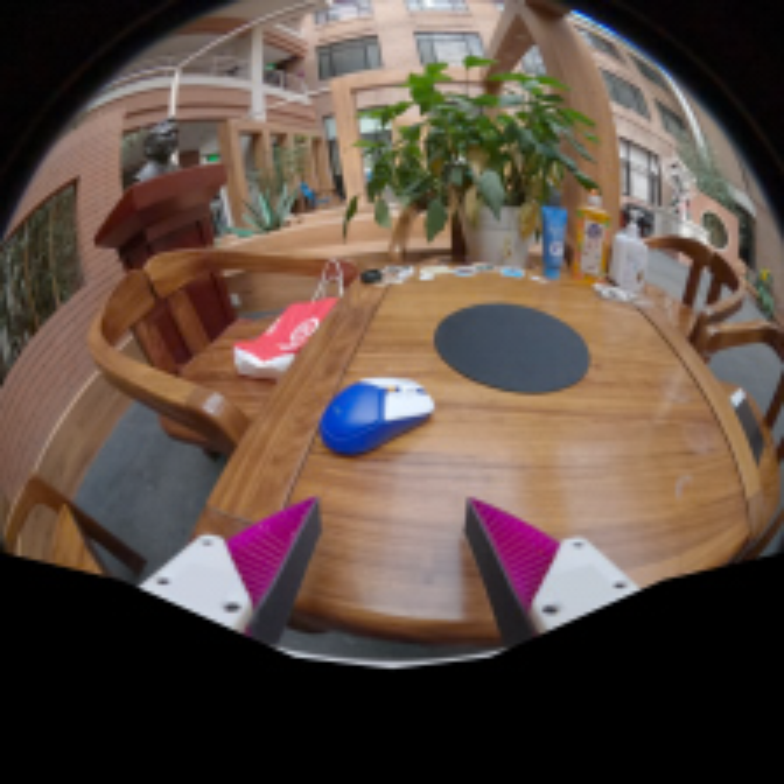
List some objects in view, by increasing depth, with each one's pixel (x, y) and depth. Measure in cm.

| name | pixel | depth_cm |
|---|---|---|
| blue and white mouse | [369, 414] | 25.7 |
| black round mat | [509, 348] | 36.4 |
| yellow bottle | [593, 222] | 44.7 |
| white pump bottle | [628, 267] | 47.8 |
| blue tube | [554, 218] | 48.3 |
| red paper bag | [267, 355] | 62.6 |
| wooden chair | [194, 383] | 71.3 |

